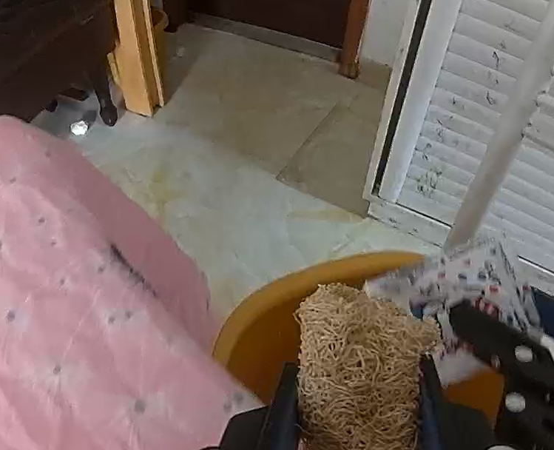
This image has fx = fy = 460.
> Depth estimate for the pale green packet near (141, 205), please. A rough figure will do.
There isn't a pale green packet in this view.
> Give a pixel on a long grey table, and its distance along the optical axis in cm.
I don't see the long grey table anywhere in the frame.
